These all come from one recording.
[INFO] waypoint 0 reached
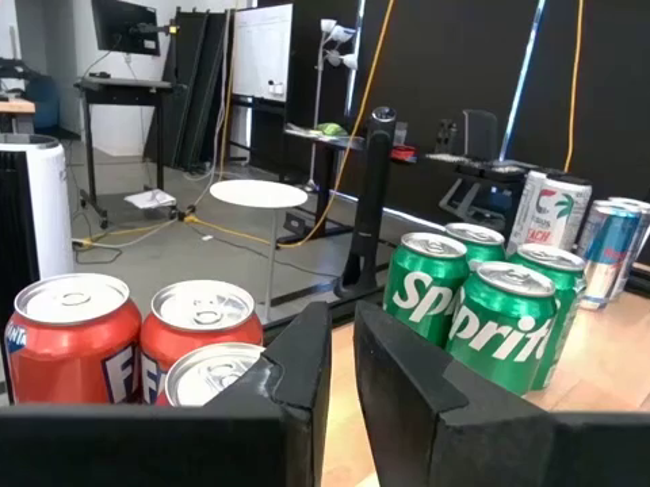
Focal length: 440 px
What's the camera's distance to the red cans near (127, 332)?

Around 0.7 feet

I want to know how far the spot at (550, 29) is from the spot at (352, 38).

Around 6.2 feet

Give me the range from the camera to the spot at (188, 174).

Around 16.2 feet

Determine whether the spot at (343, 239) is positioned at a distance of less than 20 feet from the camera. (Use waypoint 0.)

Yes

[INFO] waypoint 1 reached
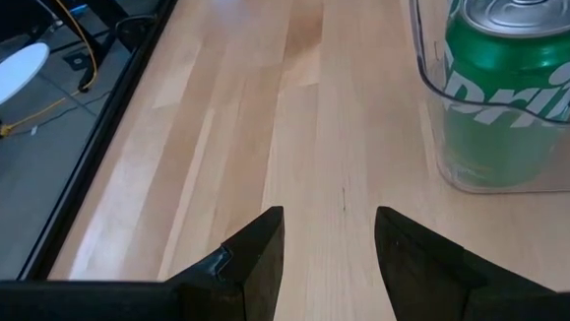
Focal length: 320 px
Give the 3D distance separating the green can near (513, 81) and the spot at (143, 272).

Around 1.0 feet

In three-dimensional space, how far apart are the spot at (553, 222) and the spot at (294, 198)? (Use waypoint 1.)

Around 0.6 feet

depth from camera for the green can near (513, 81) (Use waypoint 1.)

Around 0.5 feet

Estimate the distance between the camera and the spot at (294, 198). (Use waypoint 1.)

Around 0.9 feet

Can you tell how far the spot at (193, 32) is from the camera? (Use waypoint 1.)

Around 1.7 feet

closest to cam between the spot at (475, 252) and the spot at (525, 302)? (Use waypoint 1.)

The spot at (525, 302)

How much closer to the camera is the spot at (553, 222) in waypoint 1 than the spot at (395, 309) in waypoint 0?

0.6 feet

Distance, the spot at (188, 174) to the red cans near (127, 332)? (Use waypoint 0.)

Around 16.5 feet

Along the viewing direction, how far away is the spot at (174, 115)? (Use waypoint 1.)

Around 1.3 feet

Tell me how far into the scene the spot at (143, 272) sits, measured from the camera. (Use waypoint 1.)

Around 1.0 feet

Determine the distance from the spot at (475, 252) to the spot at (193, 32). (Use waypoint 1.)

Around 1.6 feet

